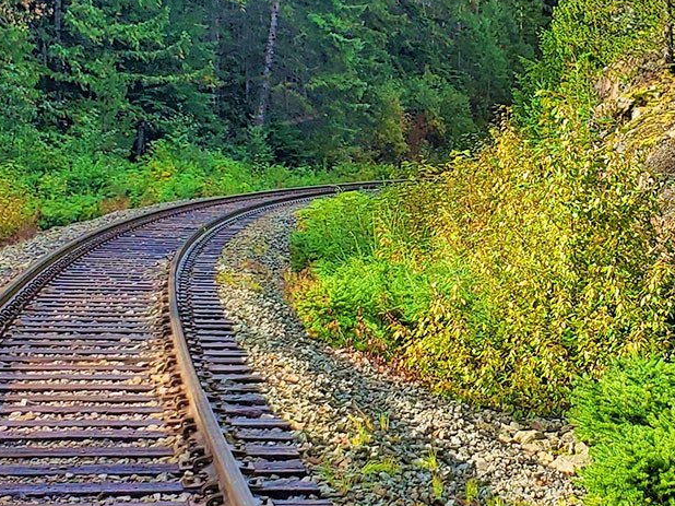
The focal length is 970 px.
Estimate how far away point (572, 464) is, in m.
7.266
